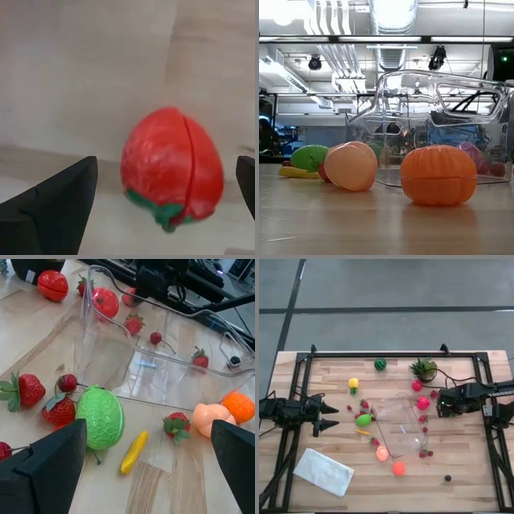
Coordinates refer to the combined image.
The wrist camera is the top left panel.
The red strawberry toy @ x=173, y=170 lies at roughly 0.08m from the camera.
